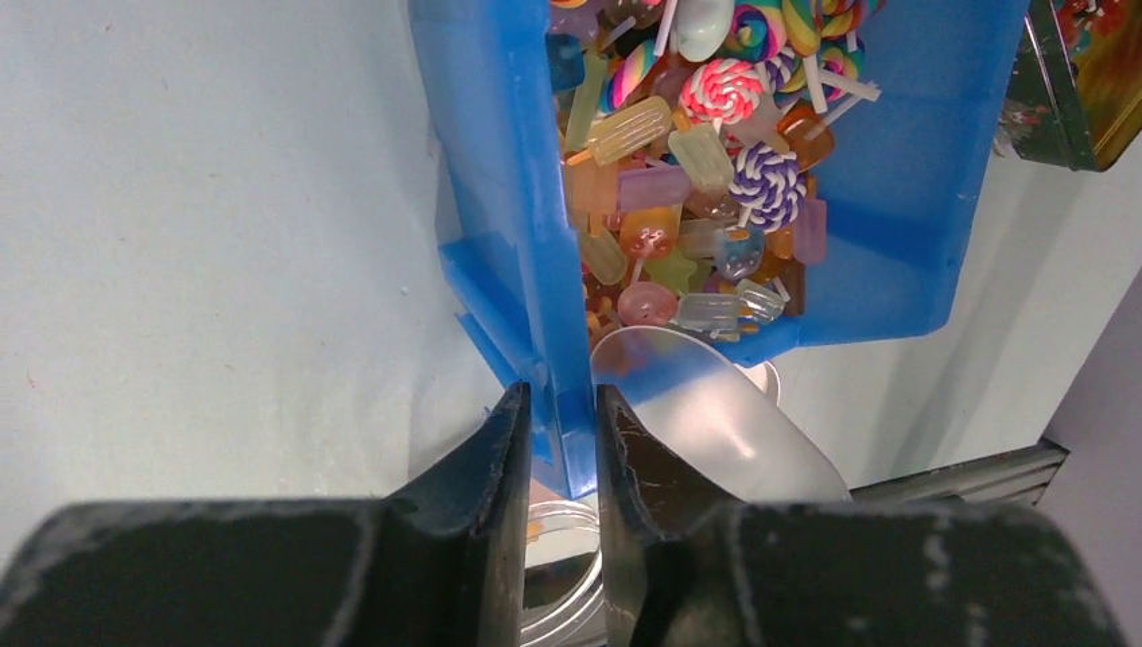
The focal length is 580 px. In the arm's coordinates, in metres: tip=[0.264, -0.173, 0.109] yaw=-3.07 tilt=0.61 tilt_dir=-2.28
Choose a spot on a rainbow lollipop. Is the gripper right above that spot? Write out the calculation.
Rainbow lollipop: pixel (754, 41)
Spot straight below the gripper: (565, 393)
Offset right in the image ≈ 0.076 m
Offset up in the image ≈ 0.082 m
Image right, in the arm's axes = (cos(yaw), sin(yaw)) = (cos(-3.07), sin(-3.07)) = (-0.997, -0.072)
Image up, in the arm's axes = (-sin(yaw), cos(yaw)) = (0.072, -0.997)
Move = offset right · image right + offset up · image up = 0.076 · (-0.997, -0.072) + 0.082 · (0.072, -0.997) = (-0.070, -0.087) m
Target = tip + move = (0.264, -0.173) + (-0.070, -0.087) = (0.194, -0.260) m
Length of the move = √((-0.070)² + (-0.087)²) = 0.112 m
Lined up (within 0.02 m)? 0.112 ≥ 0.02, so no
